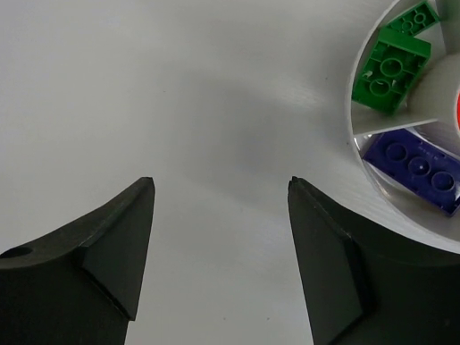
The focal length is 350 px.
**Question:** How far apart are the jaw tips and the lego at (441, 180)?
Options: 156 mm | 89 mm | 29 mm | 50 mm
**Answer:** 156 mm

